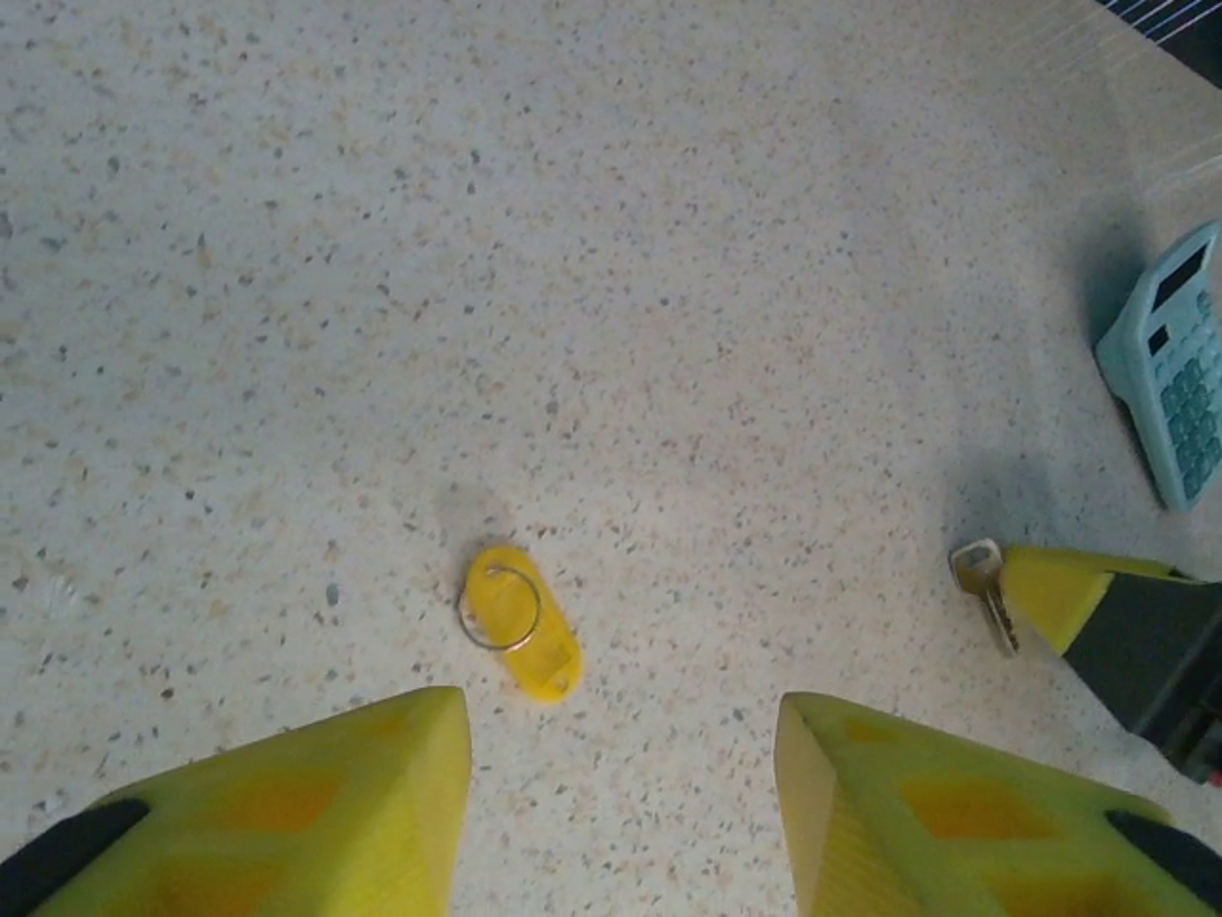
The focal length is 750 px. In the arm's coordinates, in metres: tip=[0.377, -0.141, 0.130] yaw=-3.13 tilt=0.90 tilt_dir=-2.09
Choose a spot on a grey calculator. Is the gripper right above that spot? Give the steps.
Grey calculator: pixel (1159, 354)
Where the gripper would land: (375, 691)
Error right in the image ≈ 0.403 m
Error up in the image ≈ 0.173 m
Image right, in the arm's axes = (cos(yaw), sin(yaw)) = (cos(-3.13), sin(-3.13)) = (-1.000, -0.012)
Image up, in the arm's axes = (-sin(yaw), cos(yaw)) = (0.012, -1.000)
Move = error right * image right + error up * image up = 0.403 * (-1.000, -0.012) + 0.173 * (0.012, -1.000) = (-0.401, -0.178) m
New position = tip + move = (0.377, -0.141) + (-0.401, -0.178) = (-0.024, -0.319) m
Distance to move = sqrt((-0.401)^2 + (-0.178)^2) = 0.439 m
Lined up (within 0.02 m)? 0.439 >= 0.02, so no
